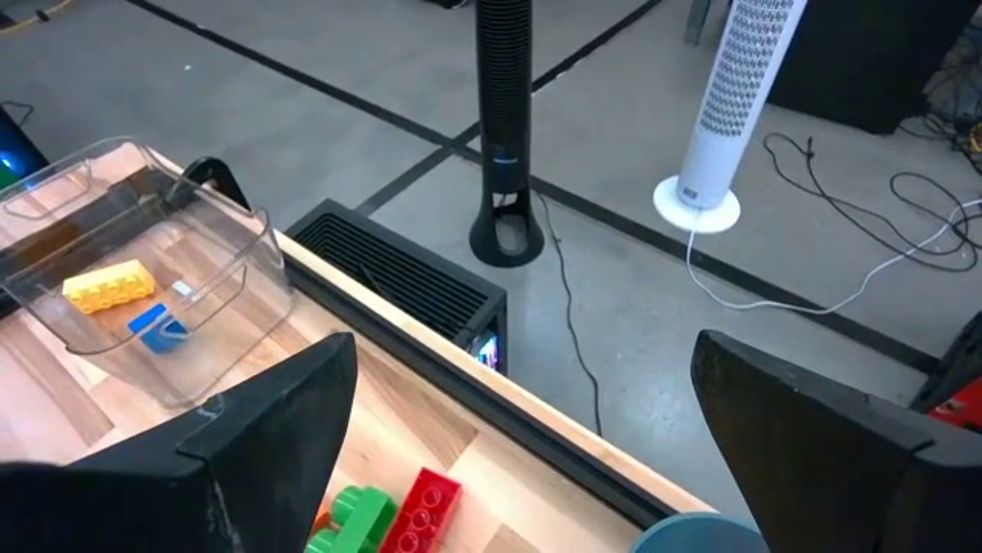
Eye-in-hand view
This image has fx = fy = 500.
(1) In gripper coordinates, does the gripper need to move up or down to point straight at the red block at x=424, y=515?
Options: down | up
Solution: down
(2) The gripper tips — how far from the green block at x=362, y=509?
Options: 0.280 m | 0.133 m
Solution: 0.280 m
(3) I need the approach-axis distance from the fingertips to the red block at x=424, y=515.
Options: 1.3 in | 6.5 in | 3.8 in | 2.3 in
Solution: 6.5 in
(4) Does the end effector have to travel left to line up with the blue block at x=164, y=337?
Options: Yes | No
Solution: Yes
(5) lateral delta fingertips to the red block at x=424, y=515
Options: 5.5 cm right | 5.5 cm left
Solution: 5.5 cm left
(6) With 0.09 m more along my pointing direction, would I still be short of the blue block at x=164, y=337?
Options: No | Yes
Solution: Yes
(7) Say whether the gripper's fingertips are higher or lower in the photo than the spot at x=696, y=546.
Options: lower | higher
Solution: higher
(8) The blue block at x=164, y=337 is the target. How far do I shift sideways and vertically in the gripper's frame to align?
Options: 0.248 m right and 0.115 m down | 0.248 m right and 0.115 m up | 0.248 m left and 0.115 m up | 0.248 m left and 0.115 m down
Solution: 0.248 m left and 0.115 m down
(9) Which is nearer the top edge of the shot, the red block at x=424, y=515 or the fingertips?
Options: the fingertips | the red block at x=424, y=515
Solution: the fingertips
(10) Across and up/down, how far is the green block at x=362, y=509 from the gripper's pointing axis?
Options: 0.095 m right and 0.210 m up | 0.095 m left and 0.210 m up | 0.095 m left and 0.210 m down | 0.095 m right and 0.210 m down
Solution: 0.095 m left and 0.210 m down
